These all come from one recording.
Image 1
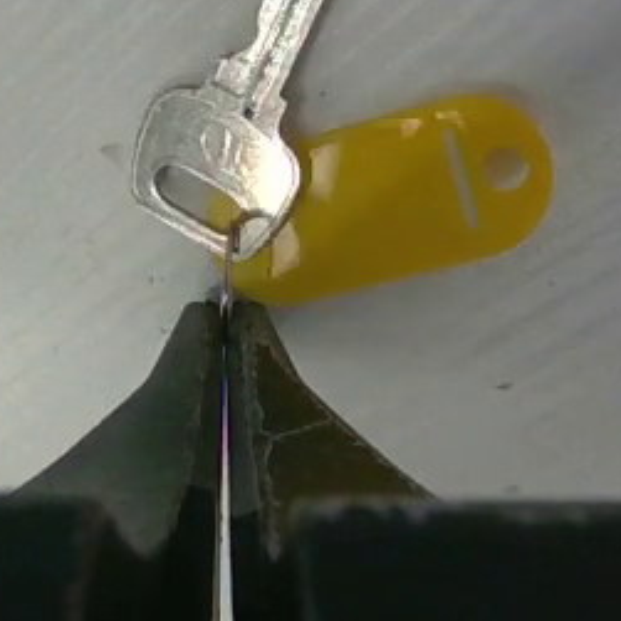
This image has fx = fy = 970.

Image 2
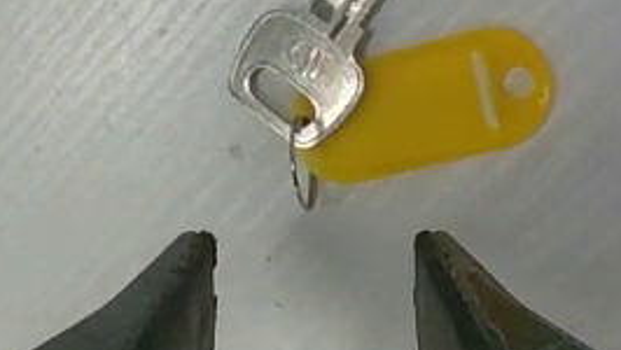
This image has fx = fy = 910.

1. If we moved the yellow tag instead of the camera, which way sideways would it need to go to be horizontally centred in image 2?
Left.
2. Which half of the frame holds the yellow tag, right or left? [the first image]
Right.
